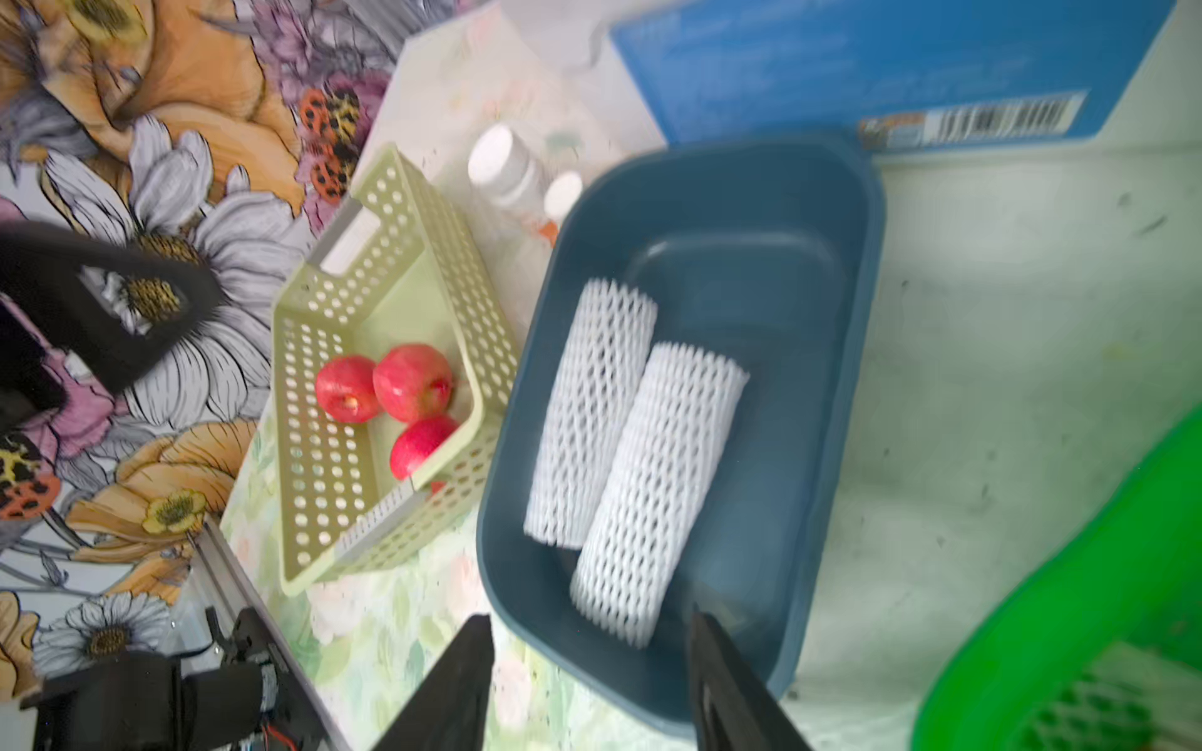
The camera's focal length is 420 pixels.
depth of the dark blue plastic tub located at column 740, row 230
(a) 255mm
(b) 384mm
=> a
Not the length, the width: how wide is the dark blue plastic tub located at column 740, row 230?
(a) 16mm
(b) 34mm
(c) 164mm
(d) 75mm
=> c
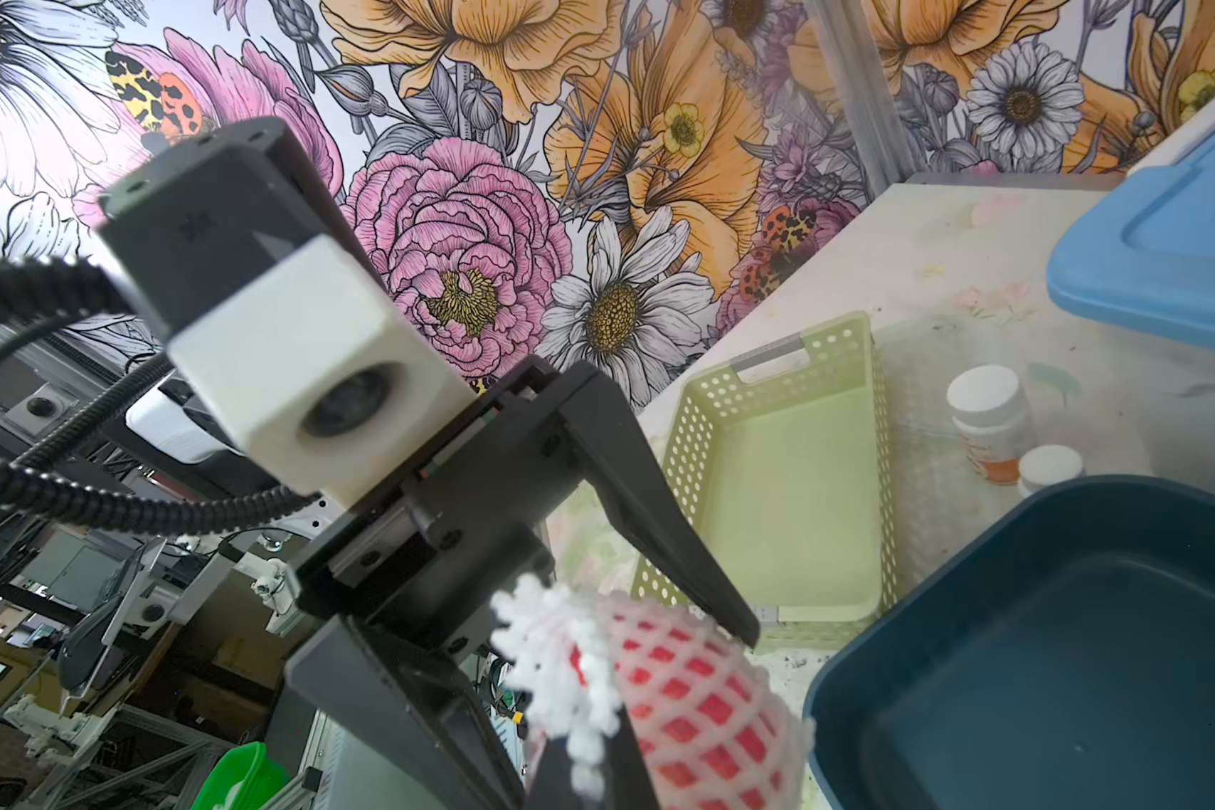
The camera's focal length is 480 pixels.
depth of the pill bottle located at column 985, row 396
(a) 209mm
(b) 331mm
=> b
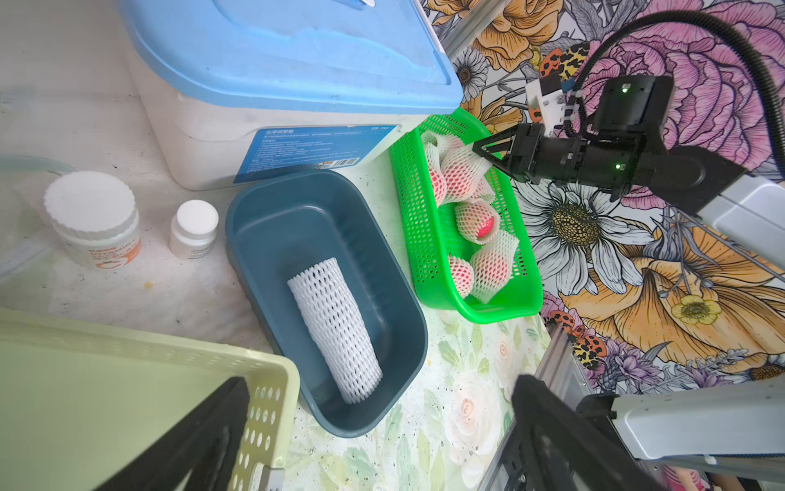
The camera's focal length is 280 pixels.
depth of the dark blue plastic tub located at column 301, row 219
(a) 354mm
(b) 603mm
(c) 208mm
=> a
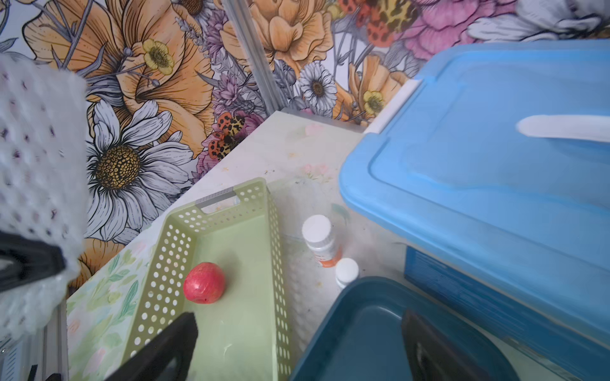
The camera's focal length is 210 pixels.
depth of the bare red apple located at column 204, row 282
(a) 522mm
(b) 333mm
=> b
